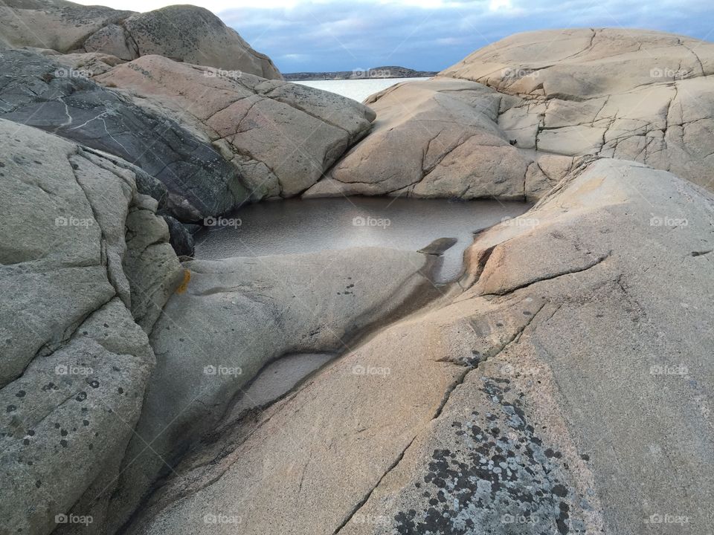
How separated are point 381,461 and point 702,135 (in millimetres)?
10566

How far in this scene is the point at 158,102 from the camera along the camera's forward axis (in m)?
10.3

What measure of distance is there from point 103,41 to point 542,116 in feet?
37.4

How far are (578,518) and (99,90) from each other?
9.06 meters

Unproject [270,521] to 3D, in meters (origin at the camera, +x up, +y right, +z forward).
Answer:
(-1.37, -0.47, 2.75)

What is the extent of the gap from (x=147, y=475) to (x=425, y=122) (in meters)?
9.14

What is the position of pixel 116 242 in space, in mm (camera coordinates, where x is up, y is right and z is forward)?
(187, -1809, 3850)

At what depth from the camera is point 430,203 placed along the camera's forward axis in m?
9.69

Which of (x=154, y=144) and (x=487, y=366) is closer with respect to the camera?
(x=487, y=366)

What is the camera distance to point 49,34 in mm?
13180

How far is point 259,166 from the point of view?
33.7 feet

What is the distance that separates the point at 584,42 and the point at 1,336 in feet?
50.4

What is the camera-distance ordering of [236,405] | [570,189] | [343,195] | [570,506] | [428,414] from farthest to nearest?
[343,195] > [570,189] > [236,405] > [428,414] > [570,506]

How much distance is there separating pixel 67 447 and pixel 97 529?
607 mm

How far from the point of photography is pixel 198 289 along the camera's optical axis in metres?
4.79

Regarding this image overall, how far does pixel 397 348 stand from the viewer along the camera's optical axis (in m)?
3.77

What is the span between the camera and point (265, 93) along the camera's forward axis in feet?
36.5

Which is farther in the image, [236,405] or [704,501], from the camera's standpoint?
[236,405]

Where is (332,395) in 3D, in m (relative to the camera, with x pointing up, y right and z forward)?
(-0.89, -0.17, 3.54)

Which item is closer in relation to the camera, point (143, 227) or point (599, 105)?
point (143, 227)

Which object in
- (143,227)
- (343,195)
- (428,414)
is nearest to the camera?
(428,414)

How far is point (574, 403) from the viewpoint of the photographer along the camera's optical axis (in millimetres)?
3045

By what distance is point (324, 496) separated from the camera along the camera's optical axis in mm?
2771
